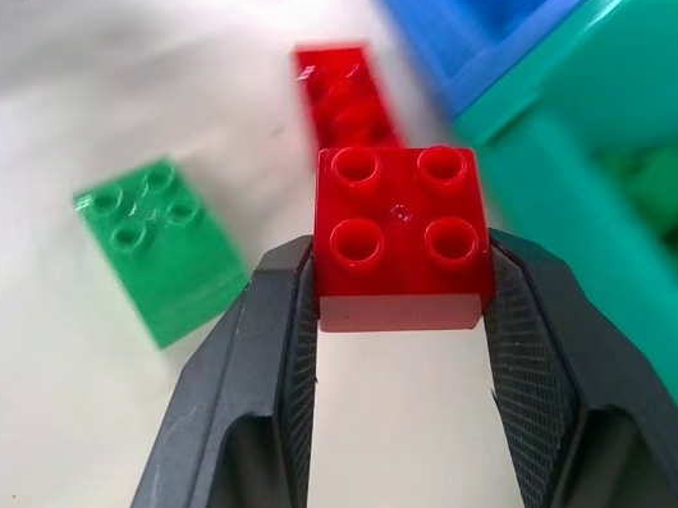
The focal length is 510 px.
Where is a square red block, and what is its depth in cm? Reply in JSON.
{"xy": [401, 236], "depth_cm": 9.2}
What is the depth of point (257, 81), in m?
0.23
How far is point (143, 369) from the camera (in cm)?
14.4
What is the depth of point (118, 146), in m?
0.20
